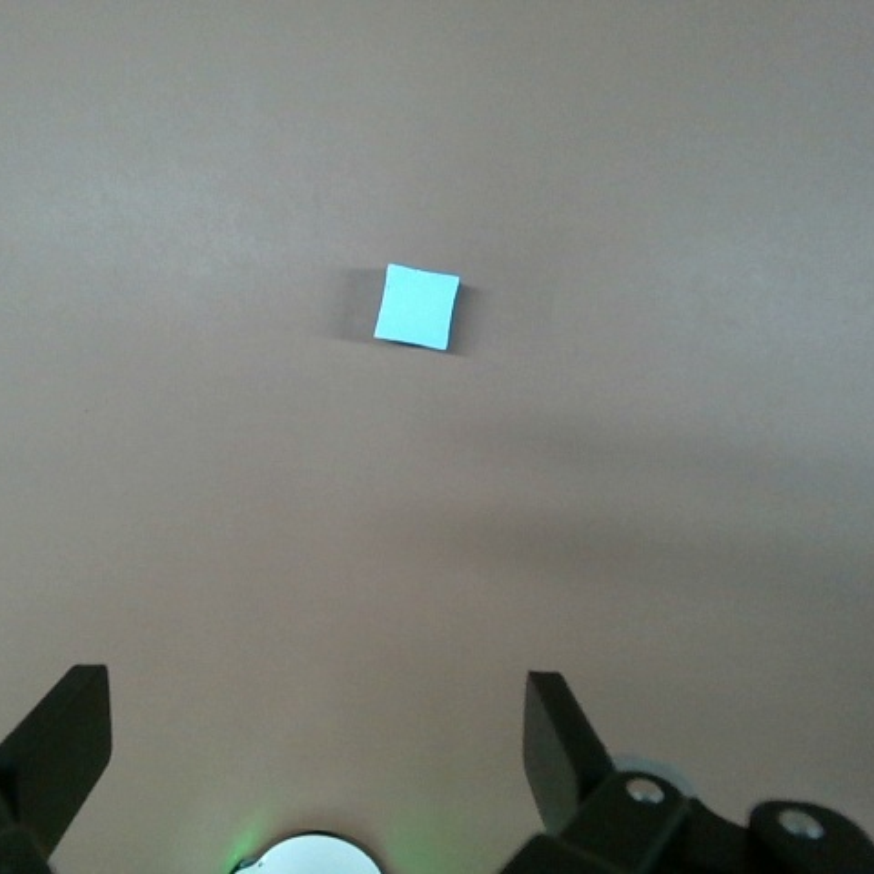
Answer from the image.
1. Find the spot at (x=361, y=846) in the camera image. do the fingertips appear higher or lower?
higher
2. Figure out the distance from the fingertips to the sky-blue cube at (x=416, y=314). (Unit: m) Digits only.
0.438
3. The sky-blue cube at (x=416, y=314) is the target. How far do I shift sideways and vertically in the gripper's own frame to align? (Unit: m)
right by 0.052 and up by 0.131
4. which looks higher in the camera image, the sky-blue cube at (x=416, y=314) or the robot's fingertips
the sky-blue cube at (x=416, y=314)
